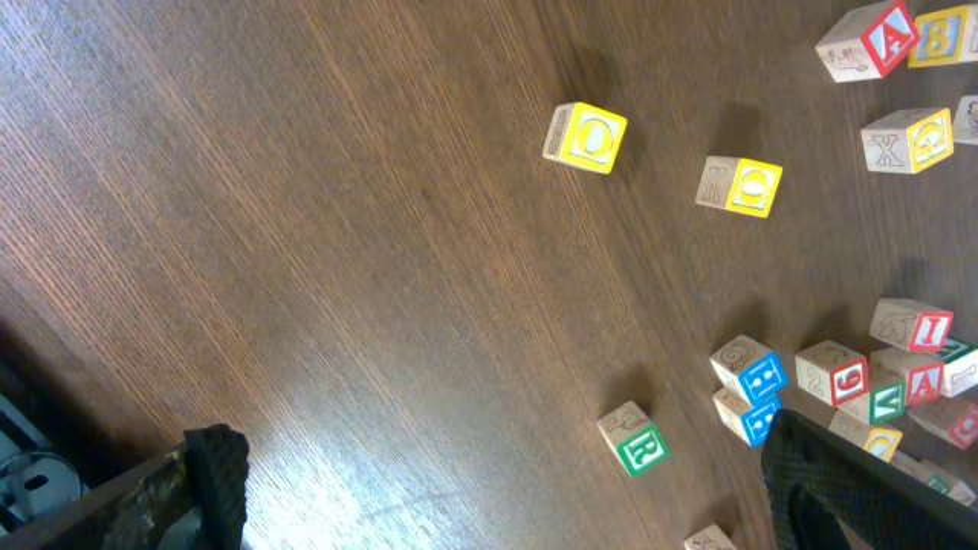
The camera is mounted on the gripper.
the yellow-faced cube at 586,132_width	1.5 in.
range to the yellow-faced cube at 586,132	10.1 in.
